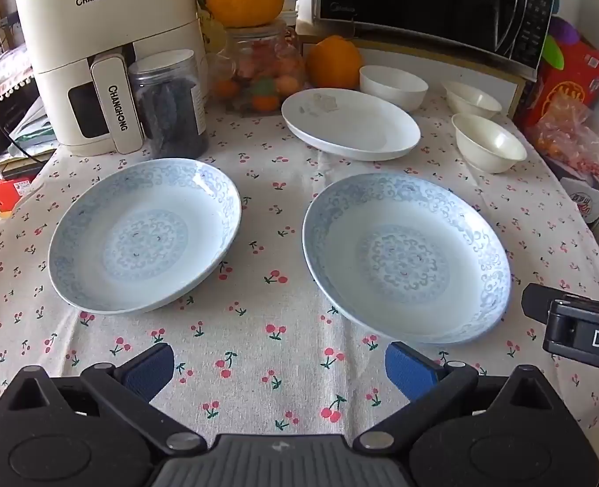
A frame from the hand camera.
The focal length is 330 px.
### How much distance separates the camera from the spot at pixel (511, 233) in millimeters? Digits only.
305

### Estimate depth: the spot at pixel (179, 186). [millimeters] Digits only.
305

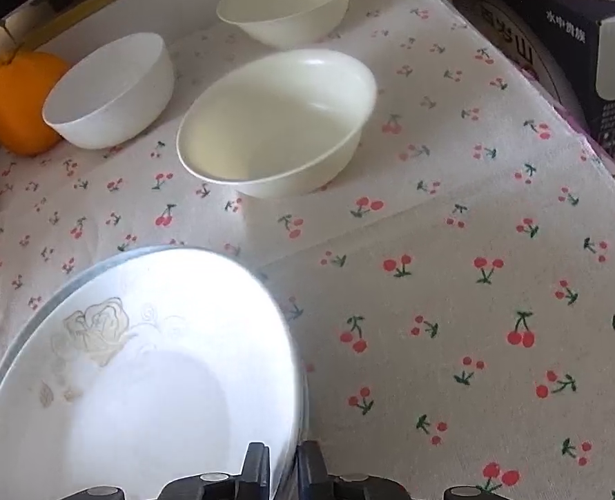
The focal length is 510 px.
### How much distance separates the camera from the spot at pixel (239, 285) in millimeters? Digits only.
181

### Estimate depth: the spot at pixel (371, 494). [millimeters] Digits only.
85

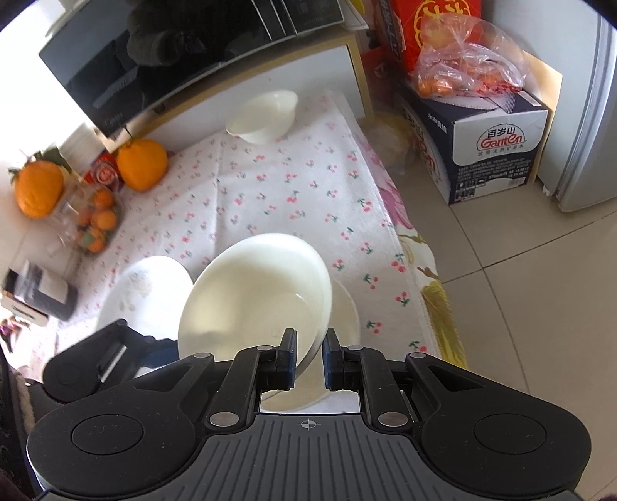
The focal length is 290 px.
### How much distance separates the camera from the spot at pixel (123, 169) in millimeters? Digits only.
398

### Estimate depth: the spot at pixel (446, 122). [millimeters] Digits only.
428

